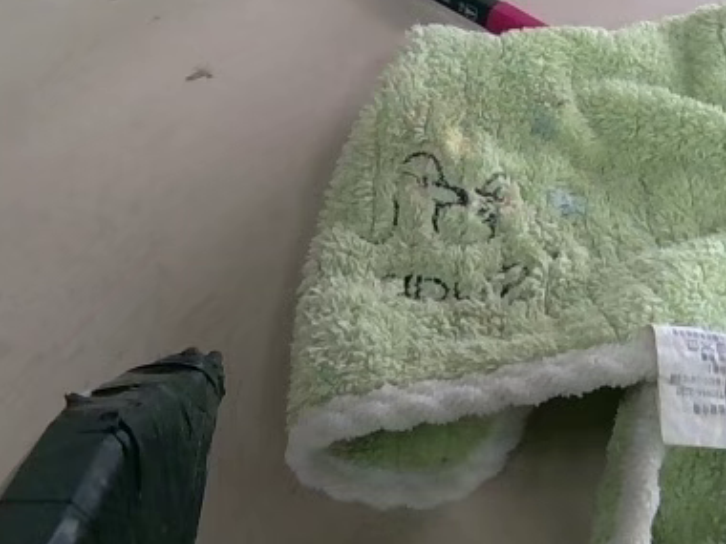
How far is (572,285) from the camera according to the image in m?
0.156

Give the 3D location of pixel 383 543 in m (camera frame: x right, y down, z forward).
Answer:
(0.004, 0.055, 0.149)

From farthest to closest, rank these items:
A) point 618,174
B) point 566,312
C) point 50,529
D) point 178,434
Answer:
point 618,174, point 566,312, point 178,434, point 50,529

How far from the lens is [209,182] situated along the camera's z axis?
22.5 centimetres

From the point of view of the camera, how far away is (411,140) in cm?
19.2

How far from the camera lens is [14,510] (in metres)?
0.061

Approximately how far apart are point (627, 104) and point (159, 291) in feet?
0.431

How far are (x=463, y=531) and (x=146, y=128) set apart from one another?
0.518ft

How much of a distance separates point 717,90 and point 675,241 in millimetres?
60

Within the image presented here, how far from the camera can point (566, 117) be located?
198 mm

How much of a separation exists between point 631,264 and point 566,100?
0.063 metres

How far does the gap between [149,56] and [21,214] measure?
0.076 meters

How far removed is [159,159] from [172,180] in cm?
1.0

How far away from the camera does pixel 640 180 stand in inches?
7.21

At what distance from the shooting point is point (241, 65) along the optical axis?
0.259 meters

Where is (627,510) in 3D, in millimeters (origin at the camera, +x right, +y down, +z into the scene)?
(47, 42, 128)

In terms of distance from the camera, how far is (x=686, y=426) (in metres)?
0.126

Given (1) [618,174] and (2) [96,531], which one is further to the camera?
(1) [618,174]

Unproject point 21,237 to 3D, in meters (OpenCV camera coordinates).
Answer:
(-0.094, -0.009, 0.212)

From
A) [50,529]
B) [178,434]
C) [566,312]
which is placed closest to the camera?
[50,529]

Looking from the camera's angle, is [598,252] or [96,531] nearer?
[96,531]

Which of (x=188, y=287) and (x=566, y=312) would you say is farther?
(x=188, y=287)

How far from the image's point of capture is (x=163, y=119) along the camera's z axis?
24.2 cm
